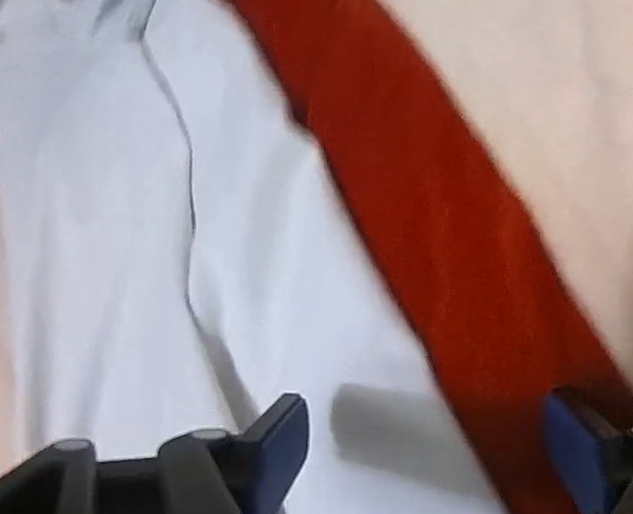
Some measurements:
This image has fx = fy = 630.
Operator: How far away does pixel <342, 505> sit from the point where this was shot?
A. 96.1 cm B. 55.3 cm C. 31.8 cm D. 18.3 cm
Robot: D
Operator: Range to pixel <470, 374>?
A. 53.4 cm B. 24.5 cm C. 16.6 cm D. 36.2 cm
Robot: C
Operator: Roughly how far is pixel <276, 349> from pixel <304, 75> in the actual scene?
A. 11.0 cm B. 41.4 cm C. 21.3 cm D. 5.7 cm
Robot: A
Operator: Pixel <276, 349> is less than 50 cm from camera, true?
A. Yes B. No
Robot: A
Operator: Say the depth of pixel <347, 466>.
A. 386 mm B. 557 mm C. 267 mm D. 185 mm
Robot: D
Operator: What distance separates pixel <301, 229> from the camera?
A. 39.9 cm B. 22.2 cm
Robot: B
